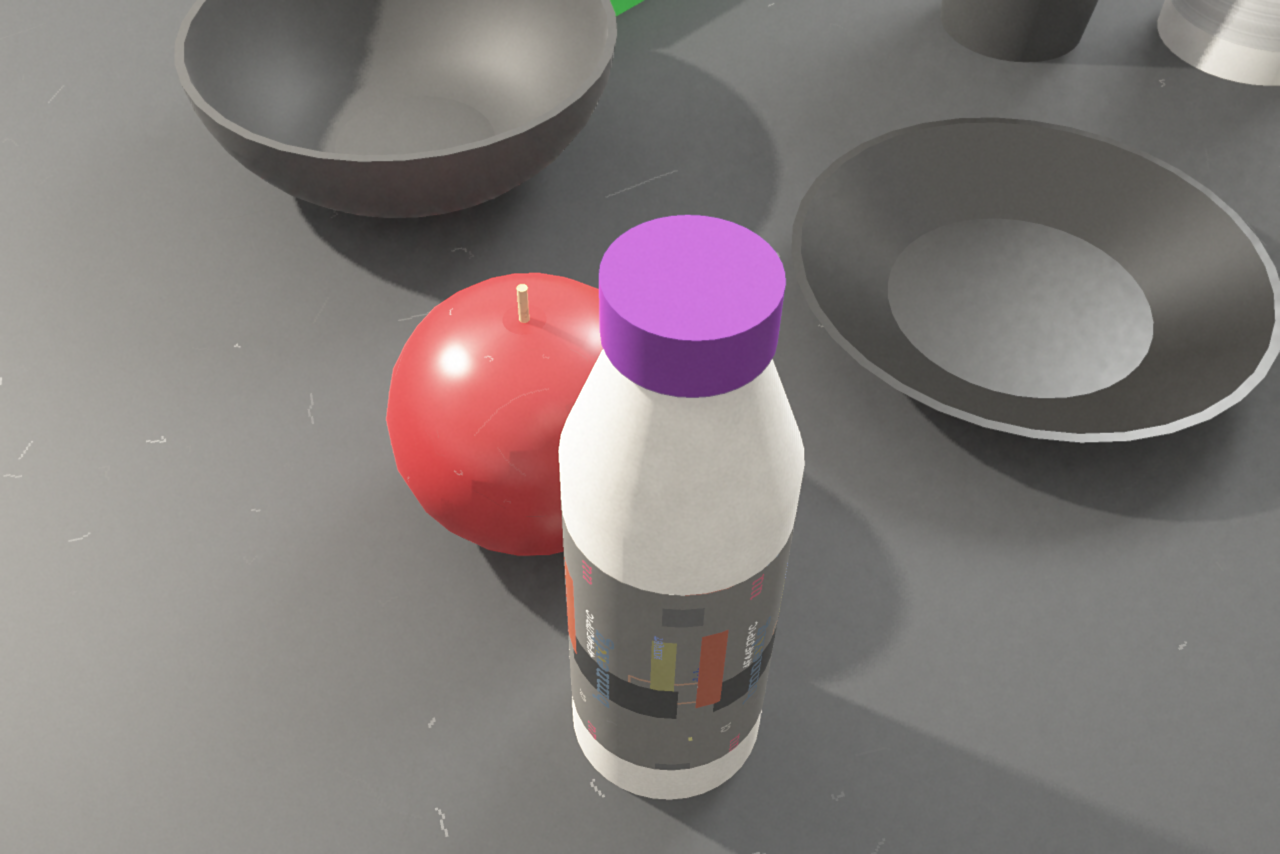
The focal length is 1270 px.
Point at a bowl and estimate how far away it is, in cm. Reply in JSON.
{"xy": [395, 94], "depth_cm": 47.4}
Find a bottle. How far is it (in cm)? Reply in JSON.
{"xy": [678, 506], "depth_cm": 21.7}
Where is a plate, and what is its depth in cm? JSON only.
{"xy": [1038, 279], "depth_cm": 41.1}
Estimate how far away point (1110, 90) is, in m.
0.490
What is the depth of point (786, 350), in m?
0.394
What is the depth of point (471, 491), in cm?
30.0
